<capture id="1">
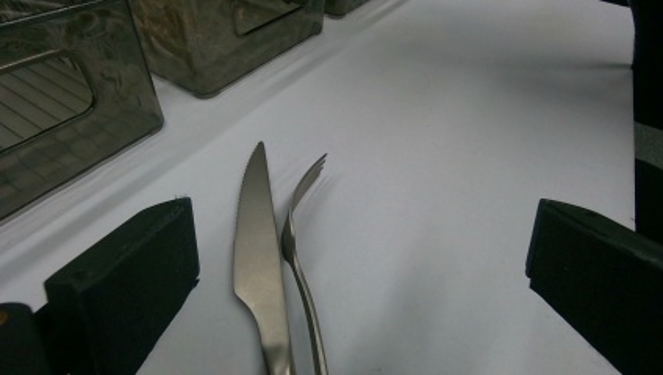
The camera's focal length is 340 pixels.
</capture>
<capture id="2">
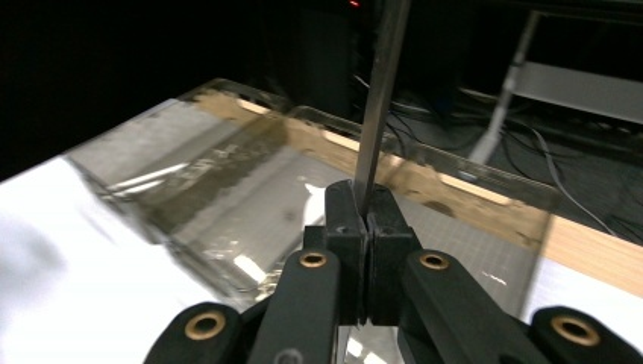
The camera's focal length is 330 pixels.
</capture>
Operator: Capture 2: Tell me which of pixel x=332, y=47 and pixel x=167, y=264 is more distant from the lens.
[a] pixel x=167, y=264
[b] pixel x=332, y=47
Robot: b
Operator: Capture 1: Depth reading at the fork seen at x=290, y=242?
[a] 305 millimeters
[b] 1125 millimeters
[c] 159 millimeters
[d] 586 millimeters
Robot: c
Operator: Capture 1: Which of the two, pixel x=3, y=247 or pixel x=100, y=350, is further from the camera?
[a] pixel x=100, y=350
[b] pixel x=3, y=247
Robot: b
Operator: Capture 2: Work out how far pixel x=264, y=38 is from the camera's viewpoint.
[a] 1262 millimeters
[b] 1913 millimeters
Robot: a
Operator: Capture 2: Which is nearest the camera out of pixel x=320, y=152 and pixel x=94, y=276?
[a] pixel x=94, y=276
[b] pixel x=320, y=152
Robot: a
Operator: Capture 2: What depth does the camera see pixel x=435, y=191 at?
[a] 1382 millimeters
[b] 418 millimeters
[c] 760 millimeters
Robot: b
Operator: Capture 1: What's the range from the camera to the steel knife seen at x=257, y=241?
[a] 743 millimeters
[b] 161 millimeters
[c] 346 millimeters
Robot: b
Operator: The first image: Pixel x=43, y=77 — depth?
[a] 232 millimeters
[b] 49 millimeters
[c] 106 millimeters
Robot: a
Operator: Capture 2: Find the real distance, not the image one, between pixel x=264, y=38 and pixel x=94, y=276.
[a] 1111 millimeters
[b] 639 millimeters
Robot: a
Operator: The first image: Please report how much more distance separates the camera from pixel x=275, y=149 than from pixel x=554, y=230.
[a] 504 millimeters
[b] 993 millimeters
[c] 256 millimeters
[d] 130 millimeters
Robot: d
